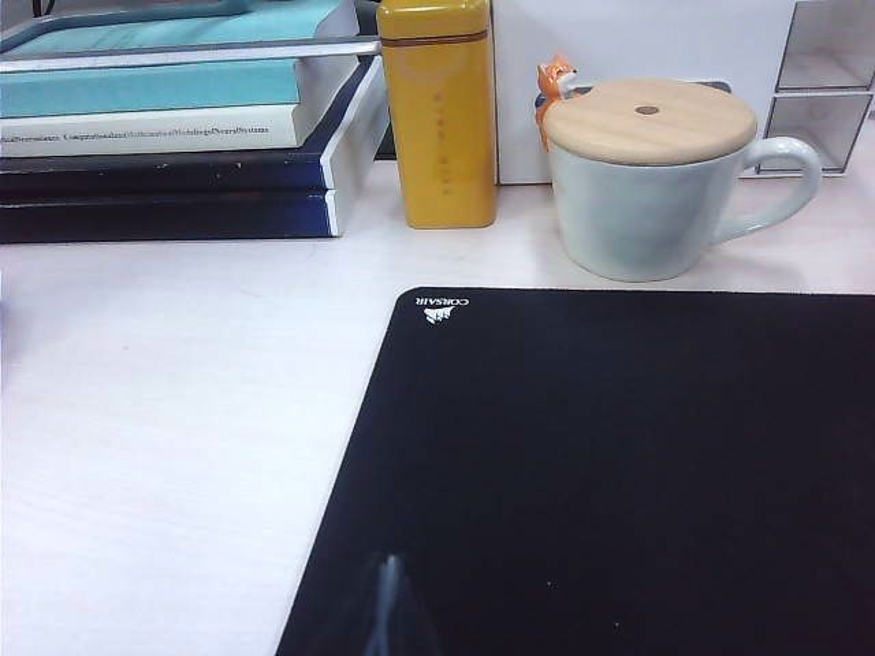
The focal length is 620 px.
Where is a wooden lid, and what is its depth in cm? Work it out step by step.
Position in the image: (630, 122)
Endpoints: (544, 122), (755, 122)
Apparent size = 755 - 544 = 211 px
Actual size ≈ 10.0 cm
Distance = focal length * actual size / apparent size = 620 * 10.0 / 211 = 29.4 cm
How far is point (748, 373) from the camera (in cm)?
27.2
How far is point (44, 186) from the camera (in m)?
0.42
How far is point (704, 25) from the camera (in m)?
0.36
